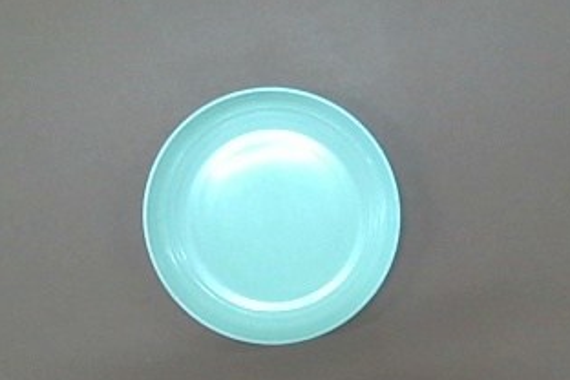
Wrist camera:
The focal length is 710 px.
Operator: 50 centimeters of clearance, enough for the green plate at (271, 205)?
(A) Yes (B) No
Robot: A
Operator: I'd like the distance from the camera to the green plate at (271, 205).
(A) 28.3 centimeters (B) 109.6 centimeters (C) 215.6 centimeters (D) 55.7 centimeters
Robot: D
